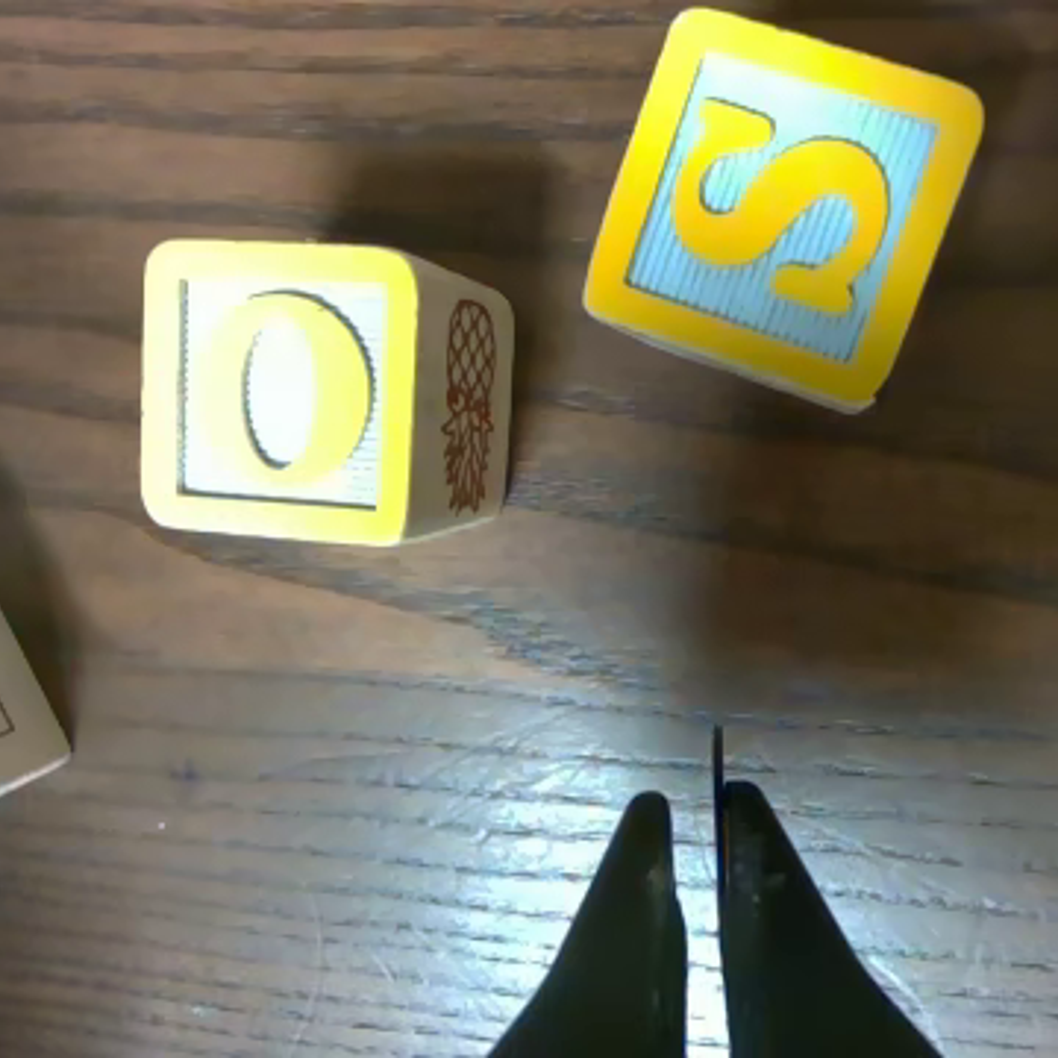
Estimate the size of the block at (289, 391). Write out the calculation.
Real size ≈ 3.9 cm
Endpoints: (144, 386), (508, 401)
Size in pixels = √((508 - 144)² + (401 - 386)²) = 364 px
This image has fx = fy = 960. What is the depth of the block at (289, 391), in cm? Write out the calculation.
Distance from the camera = focal length × real size / size in pixels = 960 × 3.9 / 364 = 10.3 cm
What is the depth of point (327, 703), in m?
0.131
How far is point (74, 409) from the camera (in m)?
0.133
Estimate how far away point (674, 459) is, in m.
0.121
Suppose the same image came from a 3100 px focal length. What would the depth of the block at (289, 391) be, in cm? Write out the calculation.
Distance from the camera = focal length × real size / size in pixels = 3100 × 3.9 / 364 = 33.2 cm
